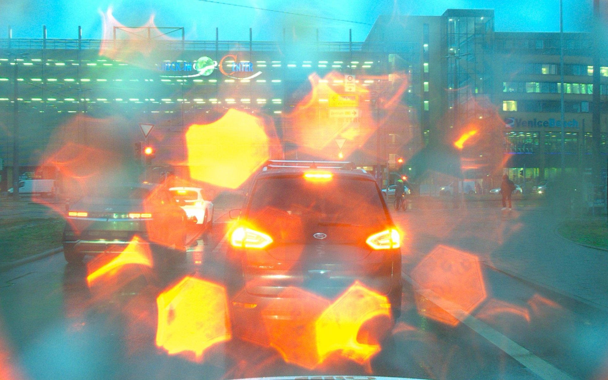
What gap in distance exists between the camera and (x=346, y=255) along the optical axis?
4699mm

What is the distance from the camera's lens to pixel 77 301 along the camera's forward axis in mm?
9474

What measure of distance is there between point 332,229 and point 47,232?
13.4 metres

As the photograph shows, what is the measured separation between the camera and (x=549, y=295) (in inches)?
299

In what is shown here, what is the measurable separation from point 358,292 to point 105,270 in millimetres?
6482

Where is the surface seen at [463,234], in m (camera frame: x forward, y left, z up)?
(14.61, -4.40, -1.29)

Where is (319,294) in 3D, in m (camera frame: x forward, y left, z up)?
(4.64, -0.09, -0.93)

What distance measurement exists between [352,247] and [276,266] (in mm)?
711

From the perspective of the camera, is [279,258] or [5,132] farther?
[5,132]

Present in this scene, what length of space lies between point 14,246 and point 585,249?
12713mm

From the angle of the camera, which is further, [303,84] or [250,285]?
[303,84]

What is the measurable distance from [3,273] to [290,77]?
64.6ft

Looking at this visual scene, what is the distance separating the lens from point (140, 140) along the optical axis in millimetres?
25435

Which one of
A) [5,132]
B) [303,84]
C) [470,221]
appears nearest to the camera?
[470,221]

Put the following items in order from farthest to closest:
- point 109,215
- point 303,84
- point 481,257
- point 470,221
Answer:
point 303,84 → point 470,221 → point 481,257 → point 109,215

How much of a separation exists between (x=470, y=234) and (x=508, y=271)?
566cm

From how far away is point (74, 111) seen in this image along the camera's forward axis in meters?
79.8

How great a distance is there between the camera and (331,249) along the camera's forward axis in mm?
4709

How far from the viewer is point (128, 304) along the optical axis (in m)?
9.56

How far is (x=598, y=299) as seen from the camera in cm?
689

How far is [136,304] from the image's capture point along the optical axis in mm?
9616

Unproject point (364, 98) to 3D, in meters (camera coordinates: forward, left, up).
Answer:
(27.06, -2.94, 4.47)
